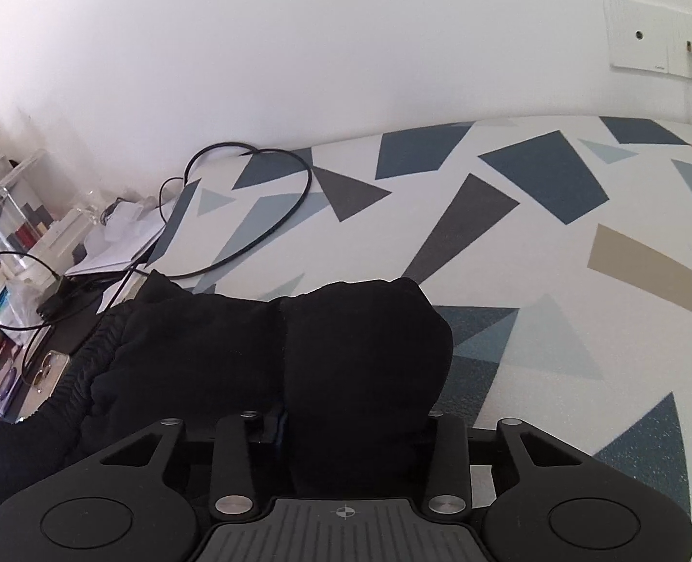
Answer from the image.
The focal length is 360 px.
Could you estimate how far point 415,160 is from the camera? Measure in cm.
Roughly 34.3cm
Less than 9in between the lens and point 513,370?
Yes
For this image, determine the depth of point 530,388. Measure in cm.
Roughly 15.8cm
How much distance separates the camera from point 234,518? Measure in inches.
Roughly 2.0in
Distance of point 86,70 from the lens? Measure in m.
Roughly 0.395m
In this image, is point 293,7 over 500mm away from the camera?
No
